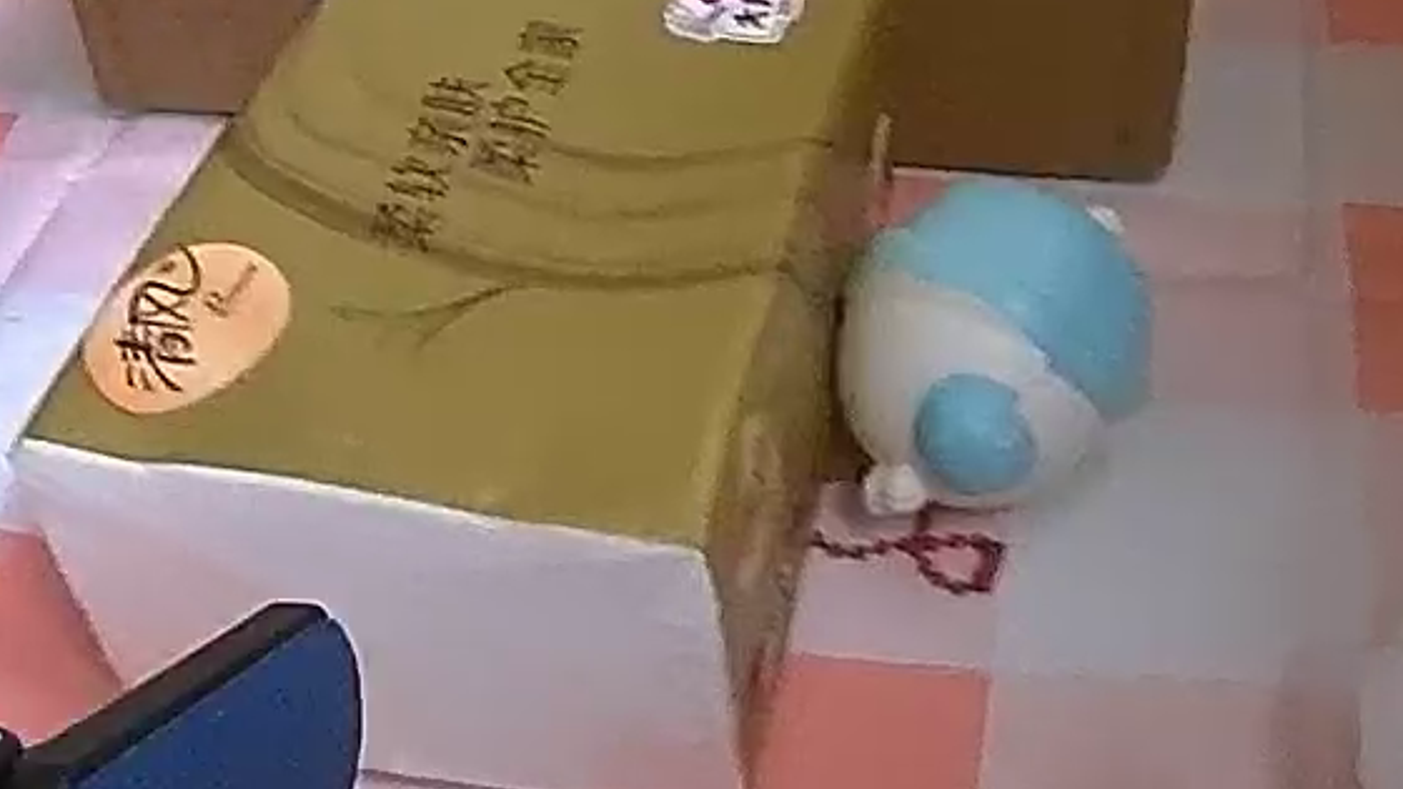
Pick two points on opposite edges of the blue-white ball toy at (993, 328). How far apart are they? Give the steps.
True size: about 4.9 cm
Endpoints: (979, 179), (1010, 508)
Size in pixels = sqrt((1010 - 979)^2 + (508 - 179)^2) = 330 px
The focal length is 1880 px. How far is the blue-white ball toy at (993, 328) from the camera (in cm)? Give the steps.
Depth = focal length * true size / size in pixels = 1880 * 4.9 / 330 = 27.9 cm
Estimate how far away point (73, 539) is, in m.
0.223
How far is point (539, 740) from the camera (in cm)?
23.3
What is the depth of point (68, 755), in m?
0.095
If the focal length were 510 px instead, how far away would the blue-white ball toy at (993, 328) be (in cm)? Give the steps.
Depth = focal length * true size / size in pixels = 510 * 4.9 / 330 = 7.6 cm
